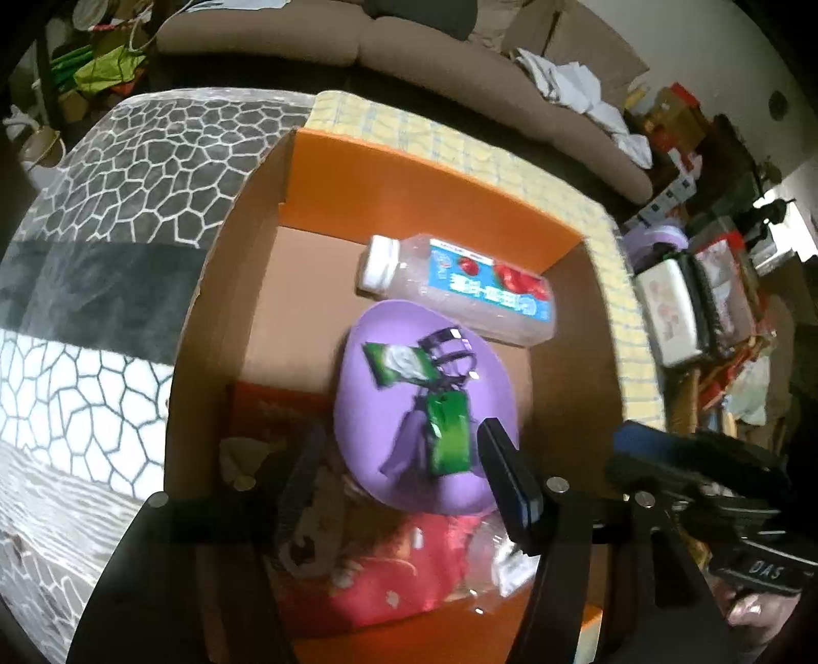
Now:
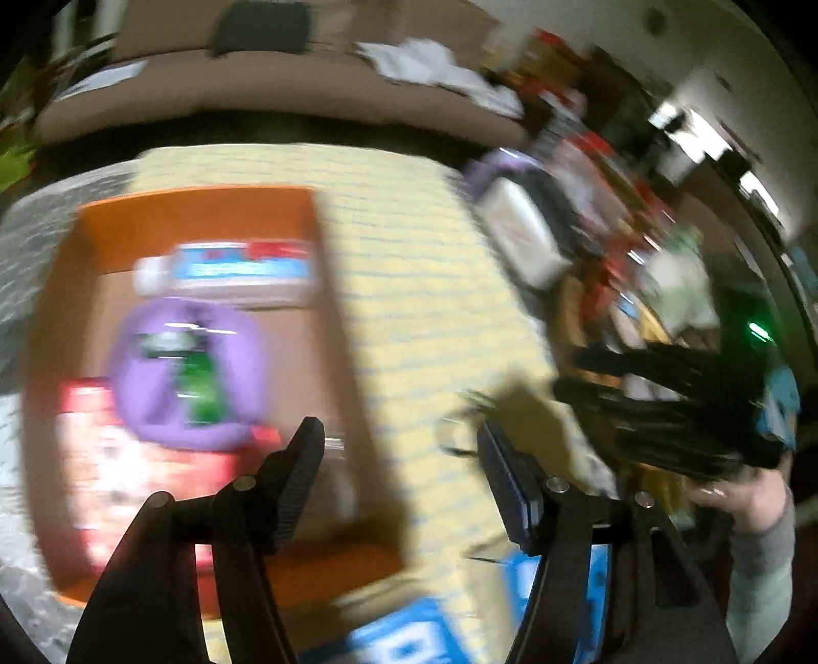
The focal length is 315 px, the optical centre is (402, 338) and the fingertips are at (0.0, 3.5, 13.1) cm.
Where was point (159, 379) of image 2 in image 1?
[407, 413]
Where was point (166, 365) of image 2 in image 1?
[414, 397]
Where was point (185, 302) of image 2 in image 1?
[434, 315]
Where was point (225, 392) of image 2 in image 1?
[475, 444]
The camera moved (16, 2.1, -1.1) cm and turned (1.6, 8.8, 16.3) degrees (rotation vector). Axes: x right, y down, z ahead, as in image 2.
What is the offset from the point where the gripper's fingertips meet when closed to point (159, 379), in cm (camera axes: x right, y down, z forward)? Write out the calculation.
Match in image 1: (407, 413)
Lens distortion: too large to triangulate
Estimated depth: about 17.7 cm
Right of the camera: about -17.7 cm
Down from the camera: about 3.0 cm
From the fingertips = (right, down, depth) - fingertips = (-17.7, 3.0, 17.7) - (0.0, 3.5, 13.1) = (-17.7, -0.5, 4.6) cm
Would the fingertips close on that exact spot? no
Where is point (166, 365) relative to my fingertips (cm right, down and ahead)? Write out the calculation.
Match in image 1: (414, 397)
Lens distortion: too large to triangulate
Estimated depth: about 18.5 cm
Right of the camera: about -17.5 cm
Down from the camera: about 2.1 cm
From the fingertips = (right, down, depth) - fingertips = (-17.5, 2.1, 18.5) - (0.0, 3.5, 13.1) = (-17.5, -1.4, 5.4) cm
Would the fingertips close on that exact spot? no
